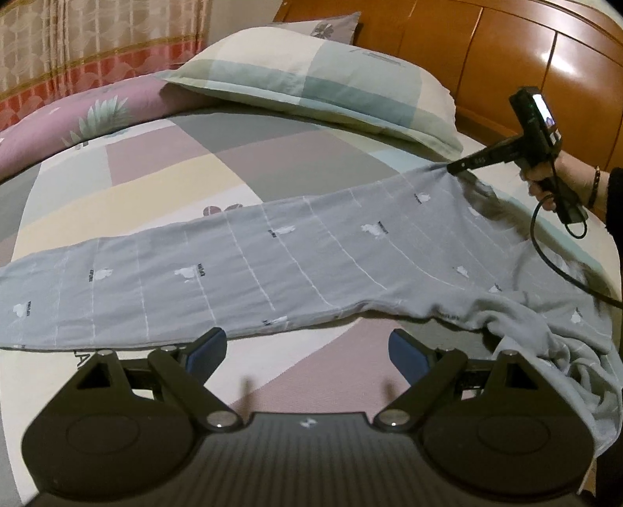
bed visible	yes
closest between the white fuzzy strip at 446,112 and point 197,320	white fuzzy strip not found
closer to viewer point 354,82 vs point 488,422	point 488,422
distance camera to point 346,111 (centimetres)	54.9
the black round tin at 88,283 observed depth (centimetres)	black round tin not found
